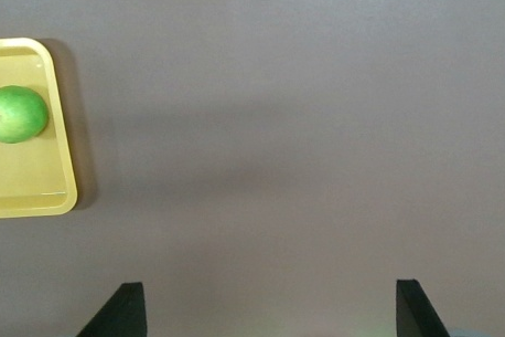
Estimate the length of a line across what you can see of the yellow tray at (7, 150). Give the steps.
Actual span ≈ 26.7 cm
Edges: (2, 39), (11, 216)
Span in the image = √((11 − 2)² + (216 − 39)²) = 177 px
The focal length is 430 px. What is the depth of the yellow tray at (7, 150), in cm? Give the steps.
Depth = focal length × actual span / span in the image = 430 × 26.7 / 177 = 64.9 cm
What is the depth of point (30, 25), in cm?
61.1
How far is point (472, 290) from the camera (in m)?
0.698
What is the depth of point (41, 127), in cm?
61.8
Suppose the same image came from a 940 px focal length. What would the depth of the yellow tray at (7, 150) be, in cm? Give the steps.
Depth = focal length × actual span / span in the image = 940 × 26.7 / 177 = 141.8 cm
